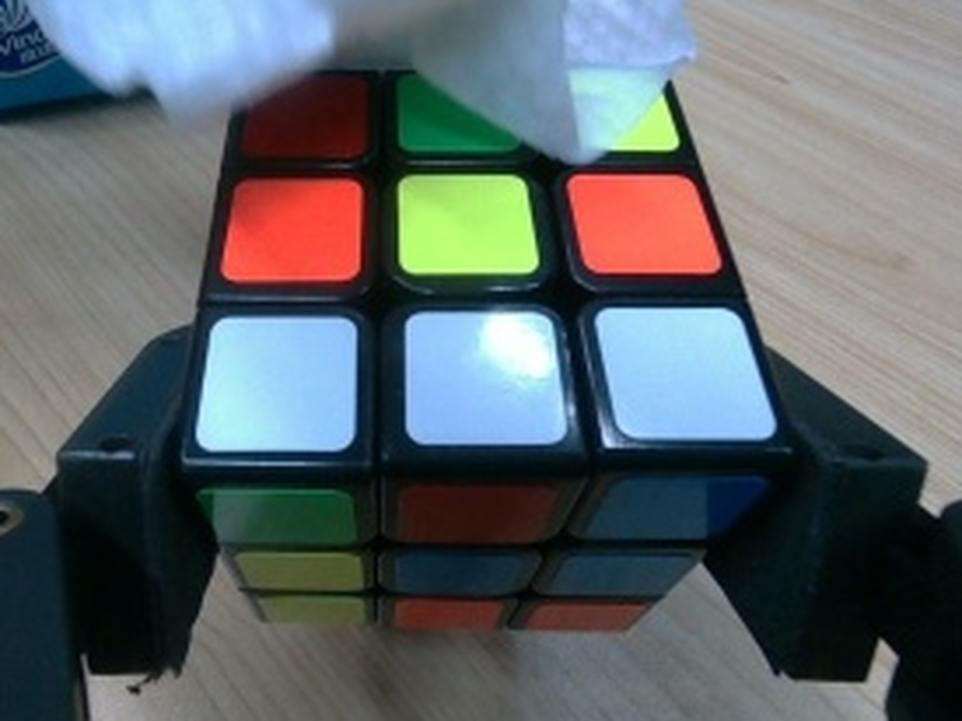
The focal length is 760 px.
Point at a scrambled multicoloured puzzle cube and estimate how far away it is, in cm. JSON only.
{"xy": [484, 425], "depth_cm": 6.4}
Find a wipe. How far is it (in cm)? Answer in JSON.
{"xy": [197, 12], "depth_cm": 6.4}
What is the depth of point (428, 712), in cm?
13.6
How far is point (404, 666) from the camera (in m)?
0.141
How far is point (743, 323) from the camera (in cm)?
6.9
